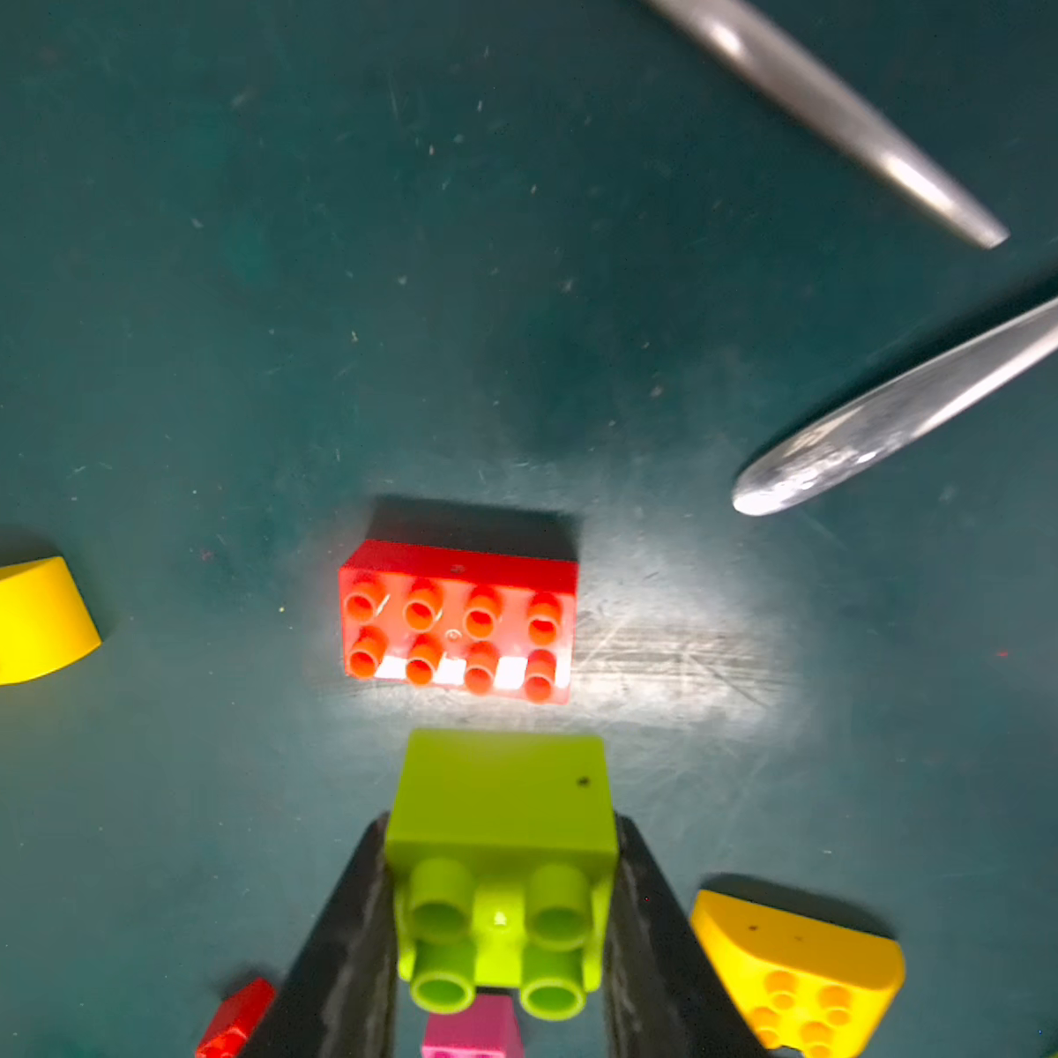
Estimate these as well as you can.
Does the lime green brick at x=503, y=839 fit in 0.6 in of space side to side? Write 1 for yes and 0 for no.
0
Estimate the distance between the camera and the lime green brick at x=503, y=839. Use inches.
3.1
